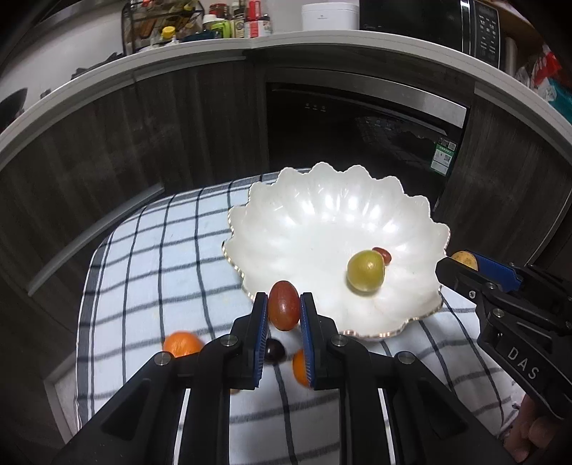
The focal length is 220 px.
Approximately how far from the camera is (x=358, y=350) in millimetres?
71

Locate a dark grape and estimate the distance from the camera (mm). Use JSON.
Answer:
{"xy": [274, 351], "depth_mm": 195}

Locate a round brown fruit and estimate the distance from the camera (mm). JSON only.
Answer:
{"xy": [464, 259], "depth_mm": 112}

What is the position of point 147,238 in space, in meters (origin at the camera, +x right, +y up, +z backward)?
(-0.232, 0.008, -0.326)

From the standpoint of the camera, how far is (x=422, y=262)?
0.249 metres

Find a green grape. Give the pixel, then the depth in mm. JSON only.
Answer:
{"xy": [365, 273], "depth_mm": 224}

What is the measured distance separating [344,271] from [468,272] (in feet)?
0.589

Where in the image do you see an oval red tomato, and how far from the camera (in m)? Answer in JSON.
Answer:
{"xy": [283, 309], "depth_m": 0.110}

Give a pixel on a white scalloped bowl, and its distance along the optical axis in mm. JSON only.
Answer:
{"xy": [322, 222], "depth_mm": 339}

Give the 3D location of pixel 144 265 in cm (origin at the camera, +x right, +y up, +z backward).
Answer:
(-21.1, -3.4, -28.7)

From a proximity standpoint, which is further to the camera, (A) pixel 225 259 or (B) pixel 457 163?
(B) pixel 457 163

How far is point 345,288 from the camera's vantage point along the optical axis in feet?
0.836

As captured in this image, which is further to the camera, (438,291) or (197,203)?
(197,203)

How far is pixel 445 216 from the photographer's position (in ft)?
1.428

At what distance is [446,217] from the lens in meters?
0.434

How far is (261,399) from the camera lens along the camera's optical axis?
175 millimetres

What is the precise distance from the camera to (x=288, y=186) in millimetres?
335

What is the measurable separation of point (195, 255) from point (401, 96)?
52.0 cm

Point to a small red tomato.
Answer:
(383, 255)

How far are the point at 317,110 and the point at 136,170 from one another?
53.1 centimetres

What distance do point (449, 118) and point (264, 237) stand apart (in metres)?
0.450

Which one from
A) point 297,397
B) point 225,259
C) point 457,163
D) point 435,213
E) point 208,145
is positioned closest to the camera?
point 297,397

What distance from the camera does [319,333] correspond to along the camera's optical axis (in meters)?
0.085
